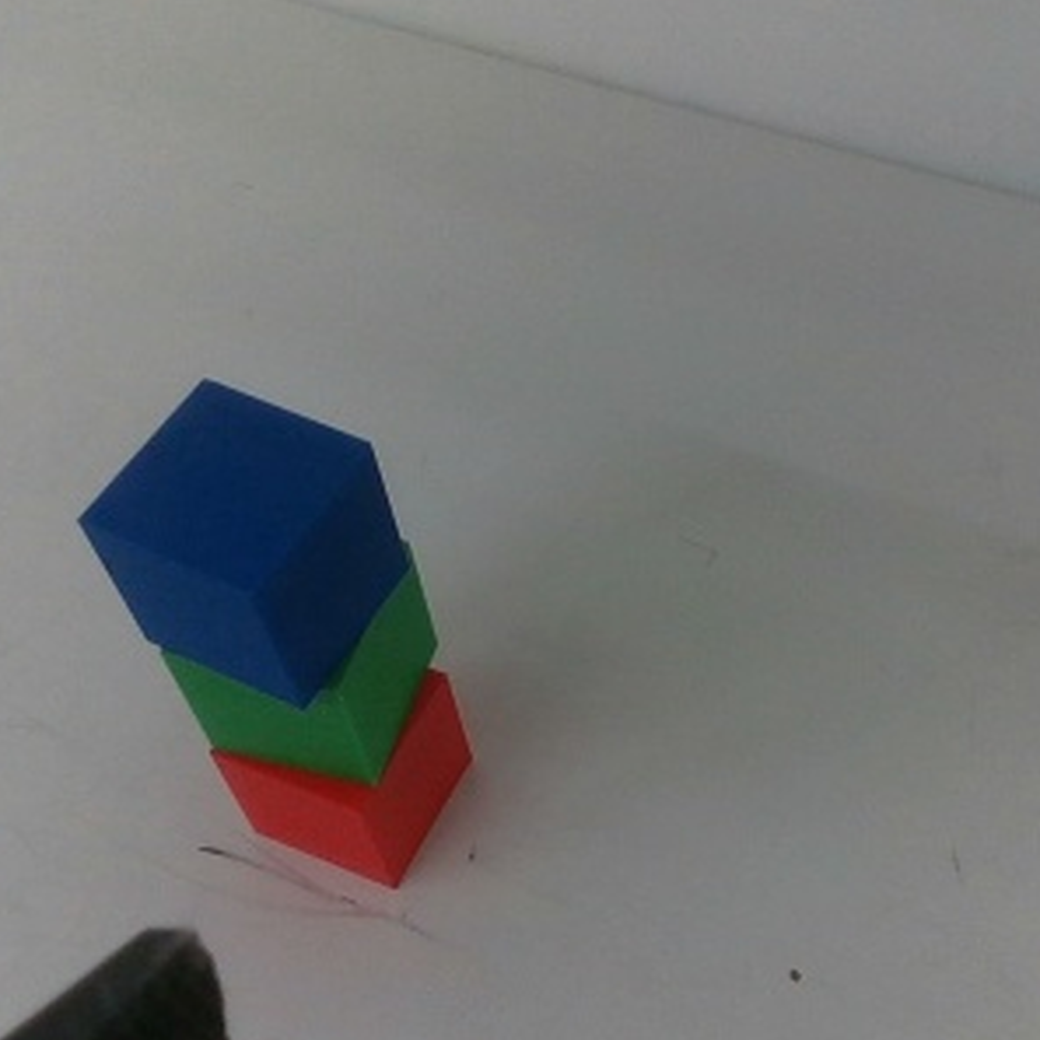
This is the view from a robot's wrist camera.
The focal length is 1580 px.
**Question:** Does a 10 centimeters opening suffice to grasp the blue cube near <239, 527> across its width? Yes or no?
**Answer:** Yes.

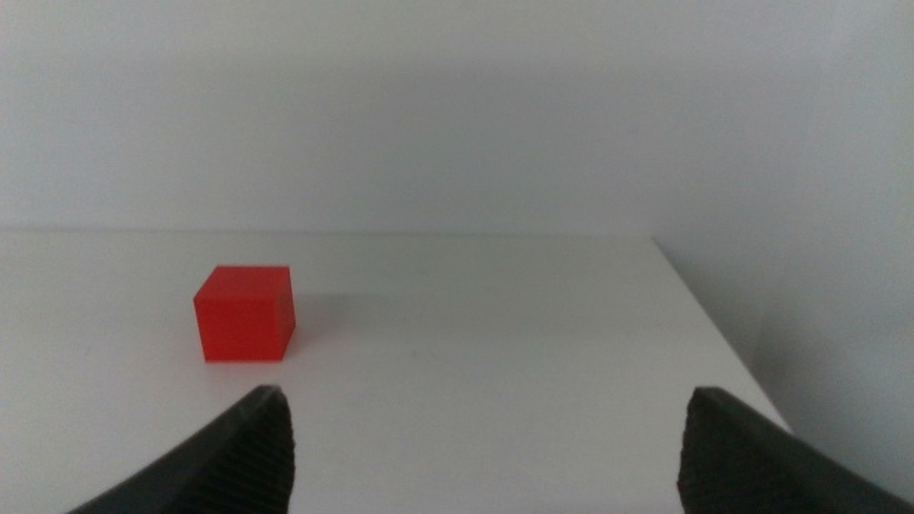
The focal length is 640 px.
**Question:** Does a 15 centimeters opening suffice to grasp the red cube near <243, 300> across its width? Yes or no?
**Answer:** Yes.

